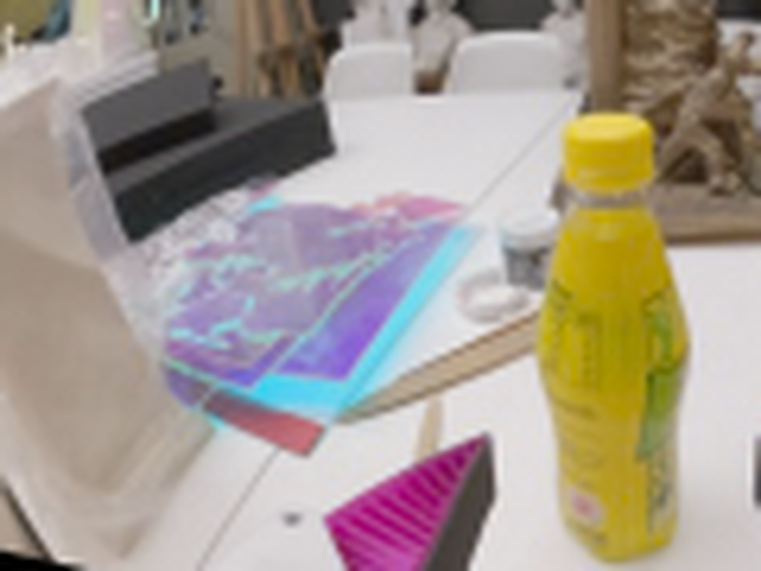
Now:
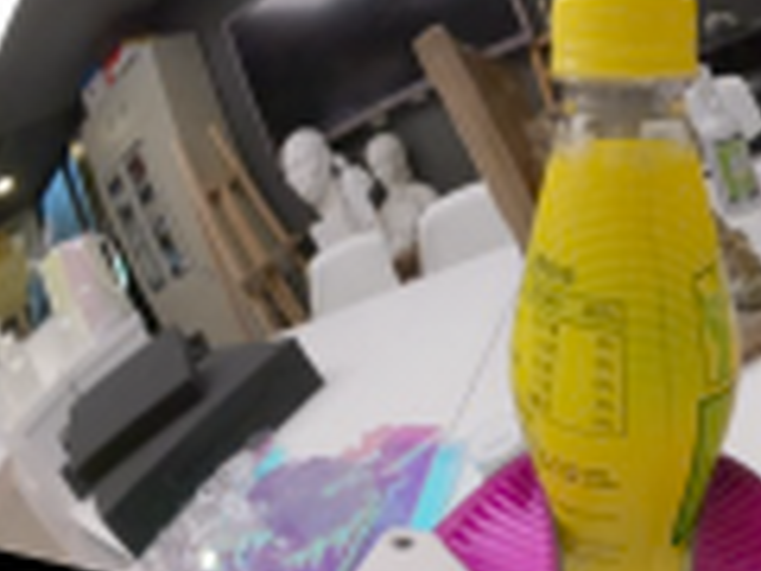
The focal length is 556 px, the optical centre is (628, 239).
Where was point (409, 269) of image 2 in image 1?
[430, 86]
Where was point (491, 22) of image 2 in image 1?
out of view
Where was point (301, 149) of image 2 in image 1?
out of view
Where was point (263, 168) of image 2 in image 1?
out of view
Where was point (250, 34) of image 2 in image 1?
out of view
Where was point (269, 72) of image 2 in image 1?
out of view
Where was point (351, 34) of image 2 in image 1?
out of view
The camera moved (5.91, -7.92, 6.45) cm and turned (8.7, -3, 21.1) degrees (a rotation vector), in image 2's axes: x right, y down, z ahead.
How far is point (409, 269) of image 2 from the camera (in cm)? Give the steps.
Same point in image 1: (430, 86)
Lens distortion: too large to triangulate
Estimated depth: about 181.2 cm
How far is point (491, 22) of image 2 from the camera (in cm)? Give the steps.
Same point in image 1: out of view, so can't triangulate
Estimated depth: about 225.3 cm
